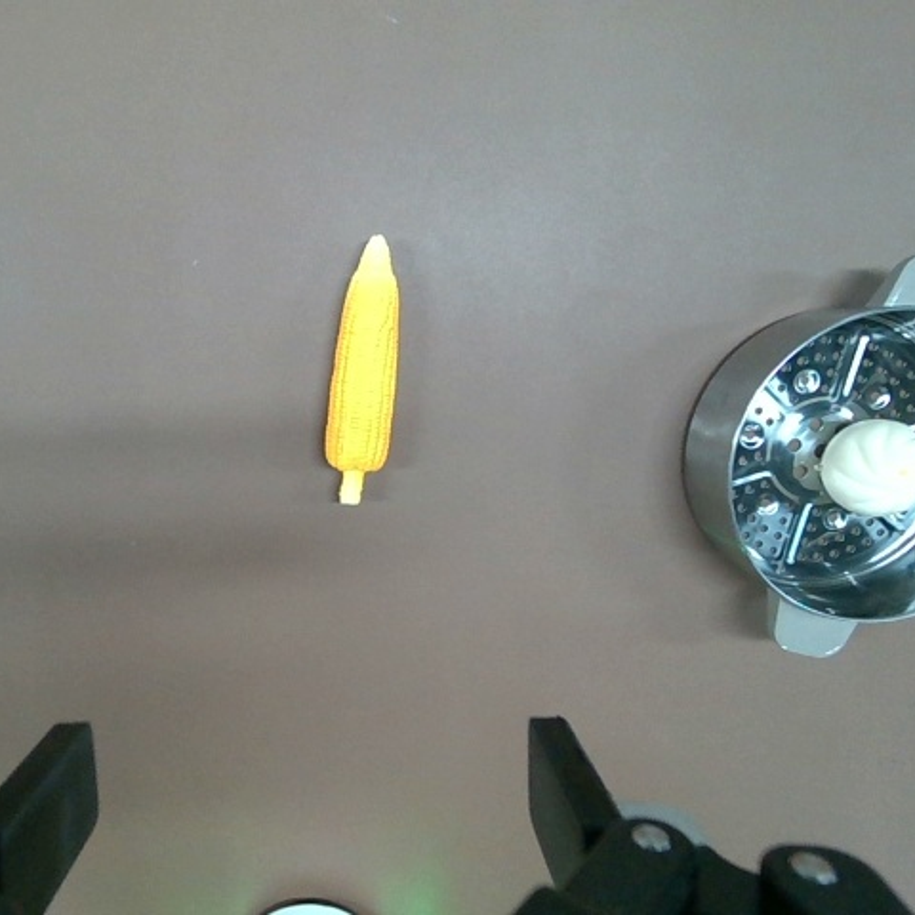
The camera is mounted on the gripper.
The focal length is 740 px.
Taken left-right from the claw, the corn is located 0.6 in to the right.
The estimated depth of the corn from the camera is 22.1 in.
